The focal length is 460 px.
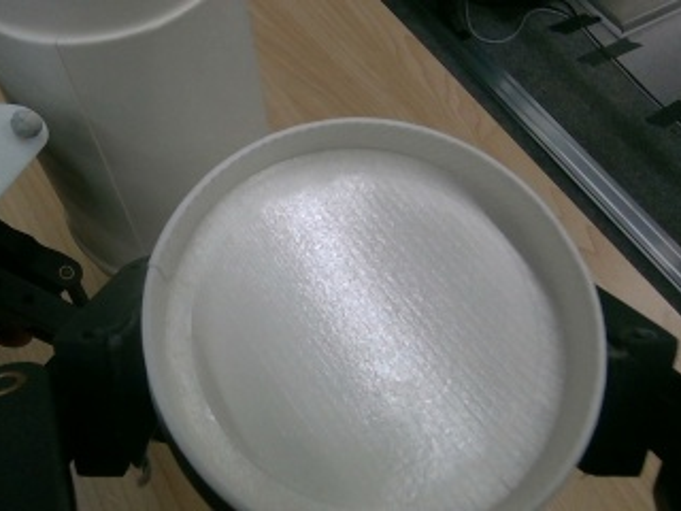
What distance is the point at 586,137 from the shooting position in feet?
4.176

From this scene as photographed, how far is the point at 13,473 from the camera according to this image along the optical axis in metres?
0.047

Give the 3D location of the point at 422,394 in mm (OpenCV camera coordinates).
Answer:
(12, 21, 72)

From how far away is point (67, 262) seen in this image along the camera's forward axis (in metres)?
0.144

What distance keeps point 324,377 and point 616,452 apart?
5.0 cm

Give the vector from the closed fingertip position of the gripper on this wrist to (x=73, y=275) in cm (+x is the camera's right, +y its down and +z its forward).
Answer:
(-8.8, 0.0, 3.4)

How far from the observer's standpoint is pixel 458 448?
70 mm

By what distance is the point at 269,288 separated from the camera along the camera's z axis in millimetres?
77

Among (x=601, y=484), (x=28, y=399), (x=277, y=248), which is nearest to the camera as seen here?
(x=28, y=399)

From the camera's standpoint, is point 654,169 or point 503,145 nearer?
point 503,145

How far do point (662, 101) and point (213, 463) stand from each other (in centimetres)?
165.9

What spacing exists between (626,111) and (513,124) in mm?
345

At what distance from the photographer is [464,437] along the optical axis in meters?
0.070

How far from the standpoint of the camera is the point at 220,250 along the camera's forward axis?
79mm

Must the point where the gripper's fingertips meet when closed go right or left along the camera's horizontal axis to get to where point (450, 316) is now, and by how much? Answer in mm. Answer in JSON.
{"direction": "right", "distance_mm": 19}

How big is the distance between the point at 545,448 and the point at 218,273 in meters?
0.057

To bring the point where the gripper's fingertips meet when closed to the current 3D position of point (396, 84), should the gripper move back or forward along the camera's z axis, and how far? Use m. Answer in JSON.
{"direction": "forward", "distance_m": 0.302}

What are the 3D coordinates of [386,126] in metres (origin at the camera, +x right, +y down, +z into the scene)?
(0.008, -0.024, 0.086)

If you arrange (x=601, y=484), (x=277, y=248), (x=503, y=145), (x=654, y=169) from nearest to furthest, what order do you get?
(x=277, y=248), (x=601, y=484), (x=503, y=145), (x=654, y=169)

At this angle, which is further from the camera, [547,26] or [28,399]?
[547,26]

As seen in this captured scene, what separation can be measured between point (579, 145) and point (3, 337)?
4.478 ft

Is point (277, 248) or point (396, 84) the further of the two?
point (396, 84)

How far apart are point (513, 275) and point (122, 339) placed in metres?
0.065

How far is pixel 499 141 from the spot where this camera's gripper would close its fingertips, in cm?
33.9

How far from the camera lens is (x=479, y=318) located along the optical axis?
0.078m

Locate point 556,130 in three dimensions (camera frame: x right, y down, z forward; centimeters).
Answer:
(56.4, -32.8, 126.5)

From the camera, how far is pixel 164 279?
0.074 meters
